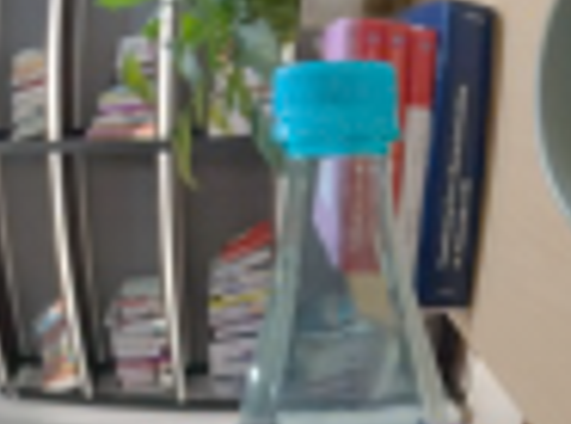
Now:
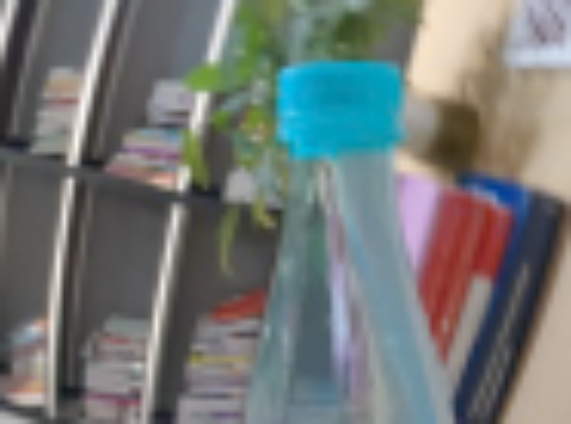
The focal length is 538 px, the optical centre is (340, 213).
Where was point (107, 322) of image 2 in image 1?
[122, 287]
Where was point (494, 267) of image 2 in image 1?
[427, 93]
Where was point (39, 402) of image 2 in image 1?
[75, 384]
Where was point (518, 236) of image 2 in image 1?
[447, 52]
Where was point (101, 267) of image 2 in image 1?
[105, 234]
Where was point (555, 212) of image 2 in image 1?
[483, 20]
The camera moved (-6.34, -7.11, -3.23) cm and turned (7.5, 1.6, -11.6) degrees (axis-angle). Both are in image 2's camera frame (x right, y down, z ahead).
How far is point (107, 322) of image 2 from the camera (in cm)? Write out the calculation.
Match in image 1: (122, 287)
Lens distortion: too large to triangulate
Depth ≈ 202.6 cm
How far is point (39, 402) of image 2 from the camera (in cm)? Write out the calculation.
Match in image 1: (75, 384)
Lens distortion: too large to triangulate
Depth ≈ 192.1 cm
